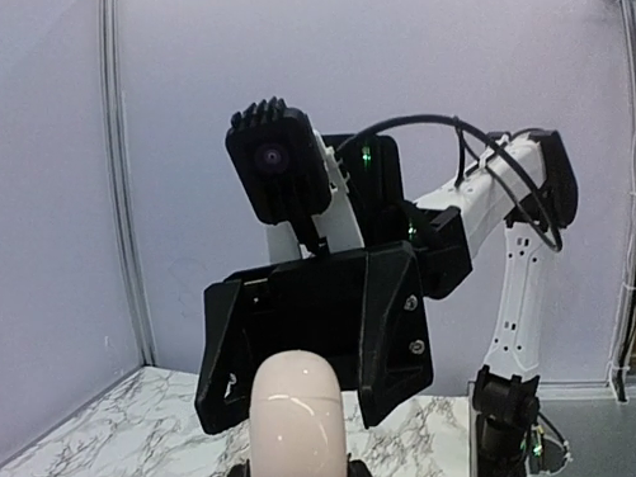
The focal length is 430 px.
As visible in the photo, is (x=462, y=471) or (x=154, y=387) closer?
(x=462, y=471)

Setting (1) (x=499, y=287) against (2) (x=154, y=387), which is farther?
(2) (x=154, y=387)

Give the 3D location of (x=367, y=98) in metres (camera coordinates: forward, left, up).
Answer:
(0.710, -0.086, 0.241)

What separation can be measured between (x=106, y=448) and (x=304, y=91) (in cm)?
70.8

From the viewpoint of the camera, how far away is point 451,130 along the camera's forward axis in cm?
68.0

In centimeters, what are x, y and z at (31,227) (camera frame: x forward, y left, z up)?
(66.4, 52.4, 2.5)

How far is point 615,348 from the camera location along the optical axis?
640mm

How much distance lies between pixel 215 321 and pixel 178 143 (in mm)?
741

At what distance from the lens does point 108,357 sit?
0.841 metres

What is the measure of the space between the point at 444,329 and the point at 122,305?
692 mm

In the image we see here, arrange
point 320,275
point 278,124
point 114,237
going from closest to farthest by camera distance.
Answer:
point 278,124 < point 320,275 < point 114,237

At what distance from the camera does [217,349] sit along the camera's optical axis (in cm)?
16.1

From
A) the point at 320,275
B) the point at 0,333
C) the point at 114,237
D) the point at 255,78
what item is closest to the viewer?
the point at 320,275

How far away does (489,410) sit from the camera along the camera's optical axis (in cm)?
48.9

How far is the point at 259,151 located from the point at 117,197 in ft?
2.691

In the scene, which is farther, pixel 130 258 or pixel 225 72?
pixel 130 258

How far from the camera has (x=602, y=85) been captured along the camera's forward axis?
0.579m

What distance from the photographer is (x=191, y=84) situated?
2.644 feet

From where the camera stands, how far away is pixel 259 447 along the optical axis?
0.079 meters

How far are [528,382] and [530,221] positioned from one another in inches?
7.91

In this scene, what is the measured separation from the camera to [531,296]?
0.471 metres

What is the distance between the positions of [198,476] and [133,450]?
0.138 metres

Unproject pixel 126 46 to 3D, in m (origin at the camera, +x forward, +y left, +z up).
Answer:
(0.833, 0.424, 0.438)
